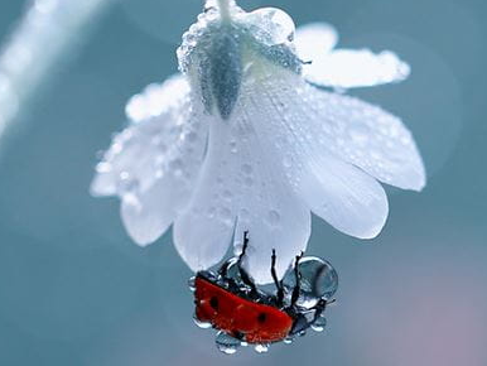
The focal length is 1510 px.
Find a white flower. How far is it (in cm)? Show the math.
Position in the image: (259, 144)
Opposite edges: (92, 182), (398, 119)
Size in pixels = √((398 − 92)² + (182 − 119)²) = 312 px
Physical size ≈ 1.6 cm
Distance from the camera = focal length × physical size / size in pixels = 1510 × 1.6 / 312 = 7.7 cm
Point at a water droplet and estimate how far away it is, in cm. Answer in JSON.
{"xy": [314, 280], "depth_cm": 7.6}
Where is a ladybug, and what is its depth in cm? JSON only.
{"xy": [260, 306], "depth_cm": 7.8}
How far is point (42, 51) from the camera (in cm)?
8.6
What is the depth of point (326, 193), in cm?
7.8
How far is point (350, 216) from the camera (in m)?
0.077
